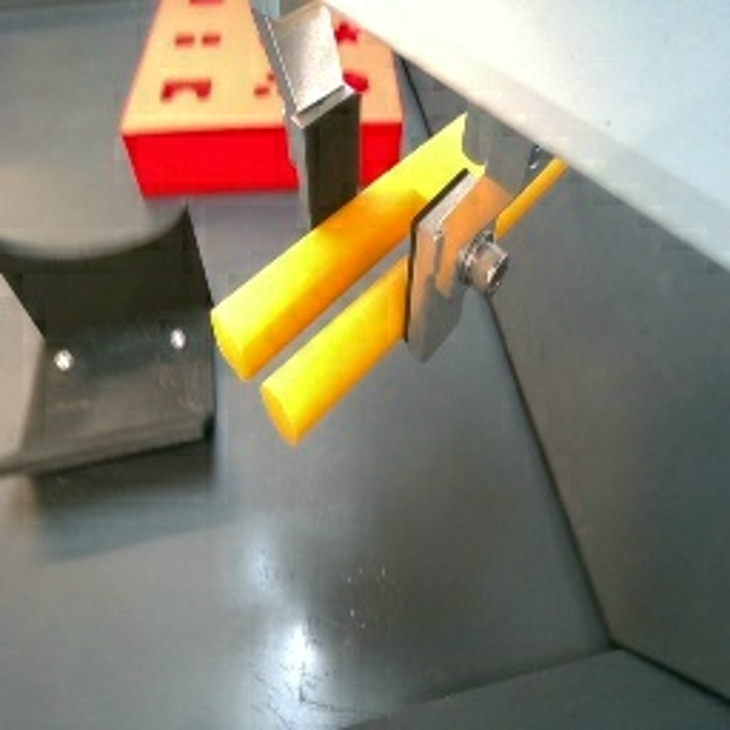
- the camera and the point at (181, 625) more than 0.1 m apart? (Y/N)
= Y.
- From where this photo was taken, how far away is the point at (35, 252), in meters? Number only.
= 0.274
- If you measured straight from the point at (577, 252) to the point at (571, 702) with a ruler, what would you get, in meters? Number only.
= 0.199
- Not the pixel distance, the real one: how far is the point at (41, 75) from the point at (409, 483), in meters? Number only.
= 0.516
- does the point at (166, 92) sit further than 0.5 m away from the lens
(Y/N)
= N.
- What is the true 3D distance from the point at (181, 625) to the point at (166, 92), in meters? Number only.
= 0.330
